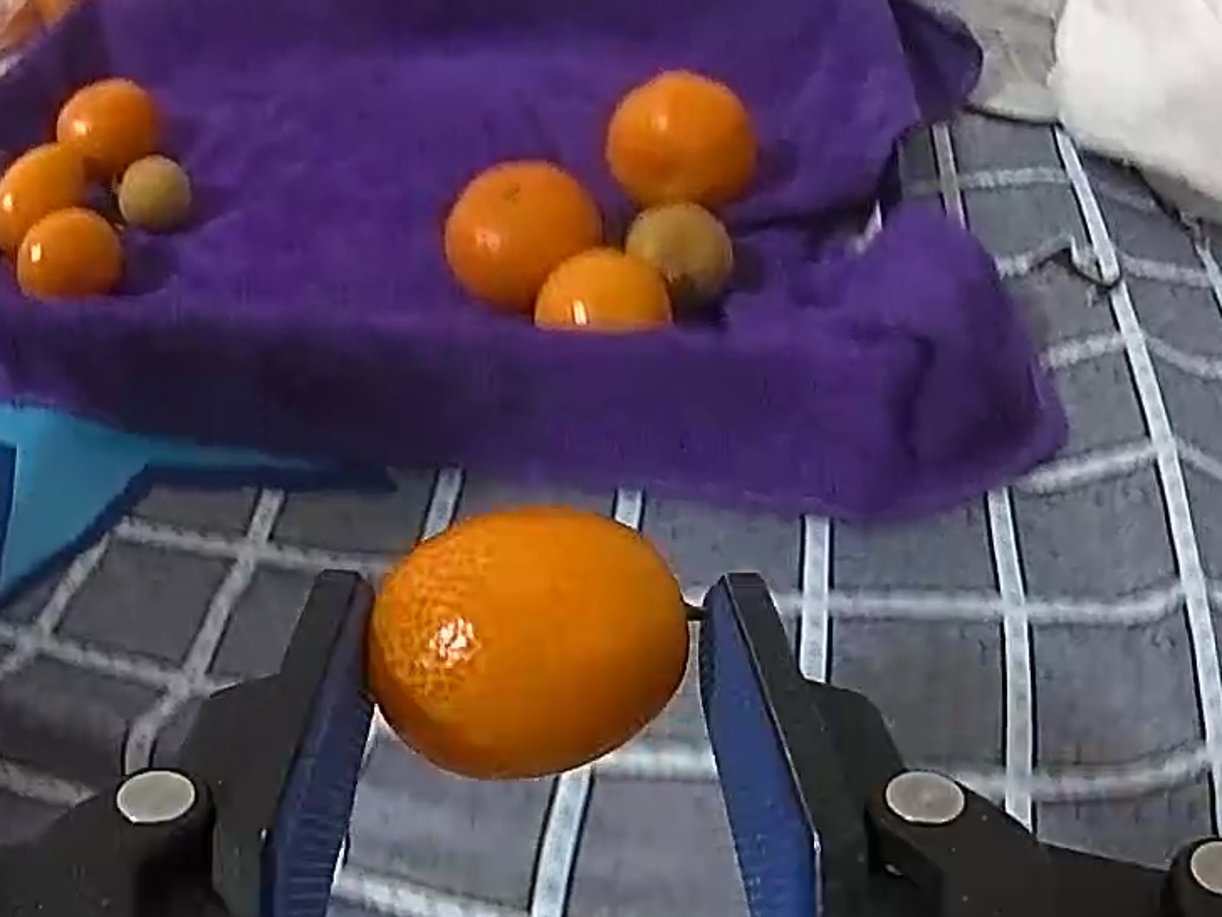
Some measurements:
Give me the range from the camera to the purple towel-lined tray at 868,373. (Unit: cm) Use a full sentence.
The distance from the camera to the purple towel-lined tray at 868,373 is 20.8 centimetres.
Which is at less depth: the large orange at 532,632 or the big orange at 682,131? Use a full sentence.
From the camera's viewpoint, the closer of the large orange at 532,632 and the big orange at 682,131 is the large orange.
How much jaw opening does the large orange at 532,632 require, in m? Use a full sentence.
A grasp on the large orange at 532,632 requires a jaw opening of about 0.035 metres.
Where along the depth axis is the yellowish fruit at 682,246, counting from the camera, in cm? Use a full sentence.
The yellowish fruit at 682,246 sits 26.0 centimetres from the camera.
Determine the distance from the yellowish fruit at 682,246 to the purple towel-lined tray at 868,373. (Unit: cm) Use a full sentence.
The 3D distance between the yellowish fruit at 682,246 and the purple towel-lined tray at 868,373 comes to 6.8 centimetres.
